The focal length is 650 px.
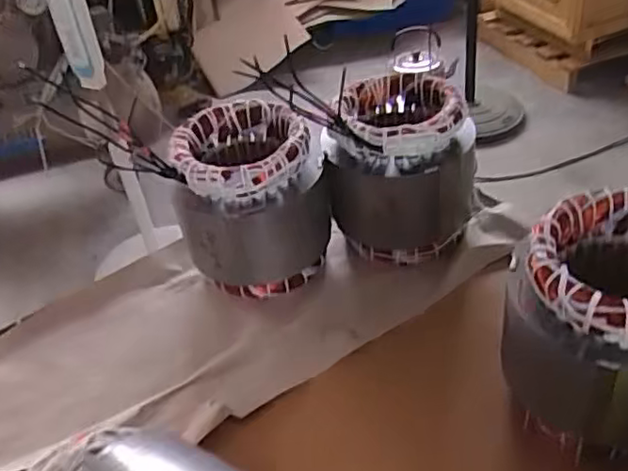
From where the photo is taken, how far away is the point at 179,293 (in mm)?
692

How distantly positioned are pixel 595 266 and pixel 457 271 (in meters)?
0.184

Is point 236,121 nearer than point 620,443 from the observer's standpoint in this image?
No

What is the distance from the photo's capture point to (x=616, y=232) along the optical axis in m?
0.486

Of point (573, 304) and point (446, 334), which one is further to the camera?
point (446, 334)

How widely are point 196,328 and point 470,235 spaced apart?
0.306 m

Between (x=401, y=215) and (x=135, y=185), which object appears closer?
(x=401, y=215)

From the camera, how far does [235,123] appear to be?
662mm

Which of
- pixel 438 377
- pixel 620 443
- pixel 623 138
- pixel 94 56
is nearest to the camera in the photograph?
pixel 620 443

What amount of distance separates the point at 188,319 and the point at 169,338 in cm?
2.8

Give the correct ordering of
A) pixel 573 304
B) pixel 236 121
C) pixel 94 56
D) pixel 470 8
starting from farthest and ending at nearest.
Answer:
pixel 470 8, pixel 94 56, pixel 236 121, pixel 573 304

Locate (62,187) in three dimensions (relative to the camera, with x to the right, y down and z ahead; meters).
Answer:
(-0.990, -0.187, 2.580)

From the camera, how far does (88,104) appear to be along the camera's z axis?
2054 millimetres

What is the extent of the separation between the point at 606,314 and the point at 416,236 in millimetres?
265

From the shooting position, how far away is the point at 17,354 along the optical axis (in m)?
0.645

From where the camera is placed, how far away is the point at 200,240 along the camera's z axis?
61.9 cm

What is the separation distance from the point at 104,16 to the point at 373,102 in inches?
73.88

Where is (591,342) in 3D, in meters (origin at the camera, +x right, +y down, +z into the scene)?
(0.189, 0.073, 0.434)

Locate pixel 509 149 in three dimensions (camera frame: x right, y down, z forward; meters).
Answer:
(0.746, -0.328, 2.442)

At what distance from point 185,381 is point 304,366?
0.362ft

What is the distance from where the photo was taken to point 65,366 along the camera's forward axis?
631 millimetres

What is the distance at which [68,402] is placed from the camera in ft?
1.989

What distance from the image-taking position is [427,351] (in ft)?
1.997
